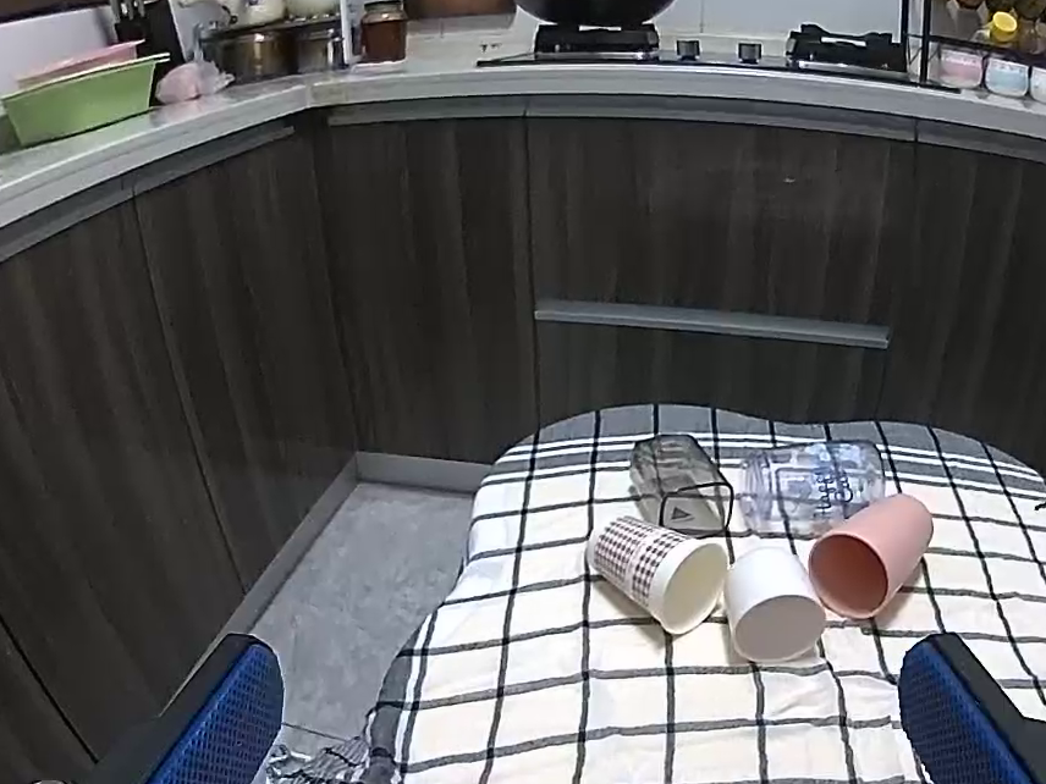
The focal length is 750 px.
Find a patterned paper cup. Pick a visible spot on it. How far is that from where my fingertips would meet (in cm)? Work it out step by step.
Where the fingertips would meet: at (588, 625), depth ≈ 13.1 cm
Patterned paper cup: at (662, 570), depth ≈ 52.0 cm
Forward = object depth - fingertip depth = 52.0 - 13.1 = 38.9 cm
Right of the fingertips ≈ 5.1 cm
Down from the fingertips ≈ 6.4 cm
Total distance = √(forward² + right² + down²) = √(38.9² + 5.1² + 6.4²) = 39.8 cm
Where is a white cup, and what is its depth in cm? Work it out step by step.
Location: (779, 620)
Opposite edges: (730, 625), (812, 586)
Size in the image = √((812 - 730)² + (625 - 586)²) = 91 px
Physical size ≈ 6.2 cm
Distance = focal length × physical size / size in the image = 750 × 6.2 / 91 = 51.1 cm
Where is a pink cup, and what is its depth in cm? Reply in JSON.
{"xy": [859, 566], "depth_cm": 56.2}
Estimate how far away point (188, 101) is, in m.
1.14
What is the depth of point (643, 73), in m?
1.00
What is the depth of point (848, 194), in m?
1.05
